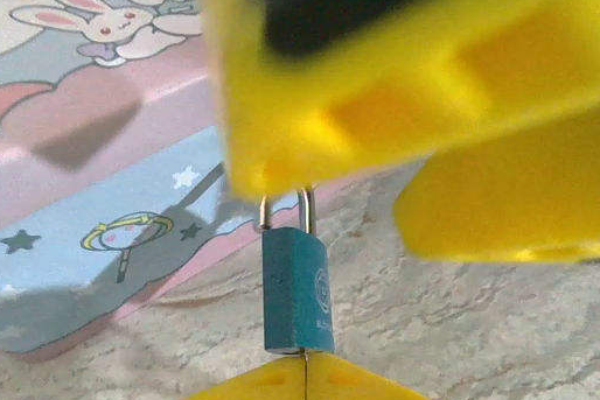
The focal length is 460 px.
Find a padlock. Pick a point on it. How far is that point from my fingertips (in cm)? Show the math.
Where the fingertips would meet: at (298, 379), depth ≈ 9.3 cm
Padlock: at (298, 325), depth ≈ 8.7 cm
Ahead = object depth − fingertip depth = 8.7 − 9.3 = -0.6 cm
Right of the fingertips ≈ 0.0 cm
Down from the fingertips ≈ -1.2 cm
Total distance = √(ahead² + right² + down²) = √((-0.6)² + 0.0² + (-1.2)²) = 1.3 cm
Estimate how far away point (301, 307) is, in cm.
8.9
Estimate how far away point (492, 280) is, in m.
0.144
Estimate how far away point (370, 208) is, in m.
0.158
